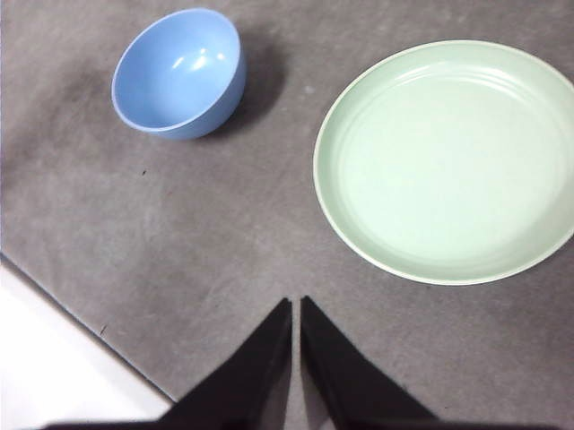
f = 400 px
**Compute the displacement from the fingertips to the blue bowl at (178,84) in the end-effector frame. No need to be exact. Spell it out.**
Left by twelve centimetres, up by four centimetres, forward by thirty-five centimetres.

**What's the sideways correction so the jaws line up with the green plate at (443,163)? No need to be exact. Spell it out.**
Right by twelve centimetres.

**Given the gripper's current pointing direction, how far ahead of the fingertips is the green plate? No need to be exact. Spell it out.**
Twenty-one centimetres.

